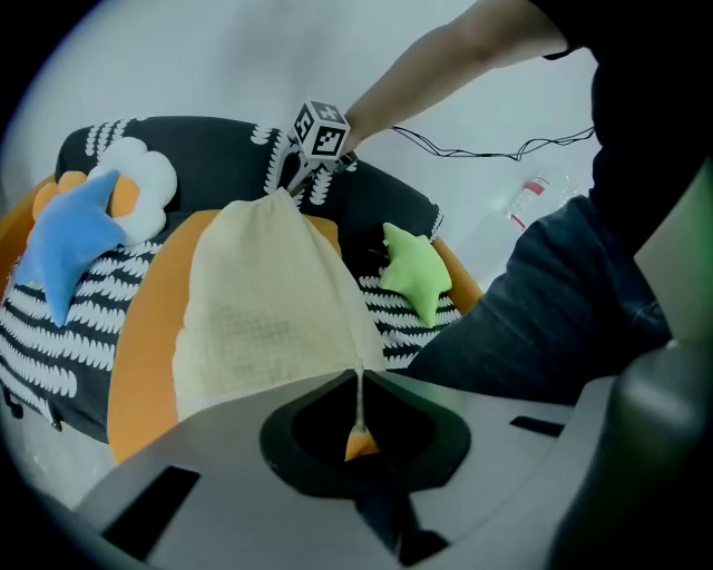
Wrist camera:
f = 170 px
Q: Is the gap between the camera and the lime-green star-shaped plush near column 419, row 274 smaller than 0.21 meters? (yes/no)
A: No
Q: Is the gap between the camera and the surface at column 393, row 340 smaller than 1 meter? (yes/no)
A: Yes
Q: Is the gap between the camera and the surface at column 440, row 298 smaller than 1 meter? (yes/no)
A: Yes
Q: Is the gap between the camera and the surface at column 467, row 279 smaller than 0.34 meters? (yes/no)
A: No
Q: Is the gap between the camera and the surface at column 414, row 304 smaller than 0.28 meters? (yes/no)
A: No
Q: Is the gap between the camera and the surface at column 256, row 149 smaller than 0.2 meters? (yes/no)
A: No
